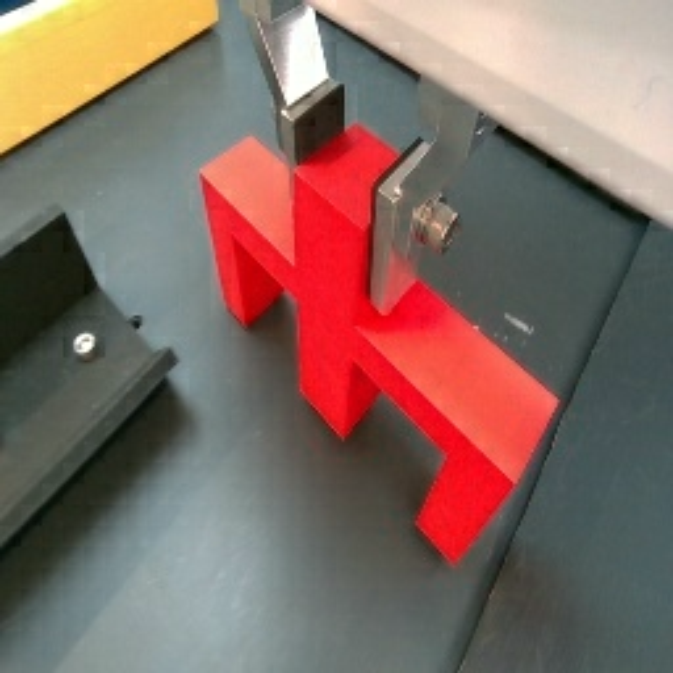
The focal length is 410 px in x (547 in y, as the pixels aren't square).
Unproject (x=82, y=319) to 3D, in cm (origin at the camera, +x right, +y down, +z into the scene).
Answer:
(-13.2, -0.7, 21.9)

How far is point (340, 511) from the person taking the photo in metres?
0.191

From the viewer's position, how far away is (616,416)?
0.636 ft

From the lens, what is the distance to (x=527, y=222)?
0.283 meters

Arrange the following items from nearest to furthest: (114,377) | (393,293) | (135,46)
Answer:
1. (393,293)
2. (114,377)
3. (135,46)

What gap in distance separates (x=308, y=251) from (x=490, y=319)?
0.476ft

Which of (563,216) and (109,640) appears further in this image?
(563,216)

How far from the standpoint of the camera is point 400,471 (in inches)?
7.92

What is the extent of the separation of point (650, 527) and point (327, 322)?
0.139 meters

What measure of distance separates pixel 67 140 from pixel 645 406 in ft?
1.218

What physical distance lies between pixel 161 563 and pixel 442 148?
16.6 centimetres

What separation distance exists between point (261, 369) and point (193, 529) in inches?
2.69

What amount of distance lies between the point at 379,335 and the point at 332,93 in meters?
0.061

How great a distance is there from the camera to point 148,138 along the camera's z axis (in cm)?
29.5

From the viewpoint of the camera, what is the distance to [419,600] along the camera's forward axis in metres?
0.177

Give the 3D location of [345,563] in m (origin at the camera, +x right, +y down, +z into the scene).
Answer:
(0.007, 0.076, 0.181)

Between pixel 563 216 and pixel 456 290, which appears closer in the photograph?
pixel 456 290

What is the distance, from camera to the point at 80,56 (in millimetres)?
287

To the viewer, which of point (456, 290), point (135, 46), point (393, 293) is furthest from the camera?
point (135, 46)

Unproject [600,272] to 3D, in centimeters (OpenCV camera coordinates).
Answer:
(17.9, -3.2, 26.8)

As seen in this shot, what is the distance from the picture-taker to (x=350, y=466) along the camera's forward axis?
0.658 feet

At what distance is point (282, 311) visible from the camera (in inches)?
9.35

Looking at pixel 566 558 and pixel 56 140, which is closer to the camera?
pixel 566 558
